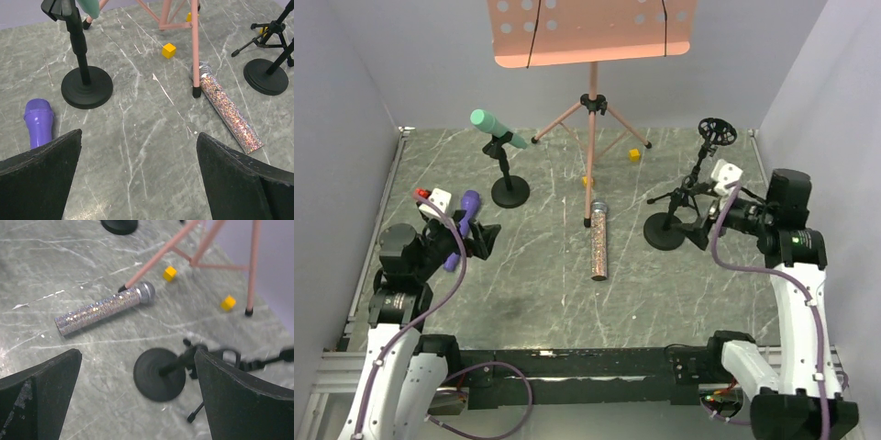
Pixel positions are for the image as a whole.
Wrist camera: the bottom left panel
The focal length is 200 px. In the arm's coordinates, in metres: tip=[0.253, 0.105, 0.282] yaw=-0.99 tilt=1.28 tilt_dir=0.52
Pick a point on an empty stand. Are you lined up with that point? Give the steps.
Empty stand: at (159, 373)
Spot straight below the gripper: (114, 391)
Error right in the picture ≈ 0.091 m
Error up in the picture ≈ 0.036 m
Picture right, in the arm's axes = (cos(yaw), sin(yaw)) = (cos(-0.99), sin(-0.99)) = (0.549, -0.836)
Picture up, in the arm's axes = (-sin(yaw), cos(yaw)) = (0.836, 0.549)
Move = error right · picture right + error up · picture up = 0.091 · (0.549, -0.836) + 0.036 · (0.836, 0.549) = (0.080, -0.056) m
Goal = tip + move = (0.253, 0.105) + (0.080, -0.056) = (0.333, 0.049) m
Distance to move = √(0.080² + (-0.056)²) = 0.098 m
Lined up (within 0.02 m)? 0.098 ≥ 0.02, so no
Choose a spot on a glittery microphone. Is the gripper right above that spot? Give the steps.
Glittery microphone: at (102, 309)
Spot straight below the gripper: (114, 391)
Error right in the picture ≈ -0.037 m
Error up in the picture ≈ 0.163 m
Picture right, in the arm's axes = (cos(yaw), sin(yaw)) = (cos(-0.99), sin(-0.99)) = (0.549, -0.836)
Picture up, in the arm's axes = (-sin(yaw), cos(yaw)) = (0.836, 0.549)
Move = error right · picture right + error up · picture up = -0.037 · (0.549, -0.836) + 0.163 · (0.836, 0.549) = (0.116, 0.120) m
Goal = tip + move = (0.253, 0.105) + (0.116, 0.120) = (0.369, 0.225) m
Distance to move = √(0.116² + 0.120²) = 0.167 m
Lined up (within 0.02 m)? 0.167 ≥ 0.02, so no
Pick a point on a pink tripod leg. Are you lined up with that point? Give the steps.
Pink tripod leg: at (143, 268)
Spot straight below the gripper: (114, 391)
Error right in the picture ≈ 0.044 m
Error up in the picture ≈ 0.251 m
Picture right, in the arm's axes = (cos(yaw), sin(yaw)) = (cos(-0.99), sin(-0.99)) = (0.549, -0.836)
Picture up, in the arm's axes = (-sin(yaw), cos(yaw)) = (0.836, 0.549)
Move = error right · picture right + error up · picture up = 0.044 · (0.549, -0.836) + 0.251 · (0.836, 0.549) = (0.234, 0.101) m
Goal = tip + move = (0.253, 0.105) + (0.234, 0.101) = (0.487, 0.206) m
Distance to move = √(0.234² + 0.101²) = 0.255 m
Lined up (within 0.02 m)? 0.255 ≥ 0.02, so no
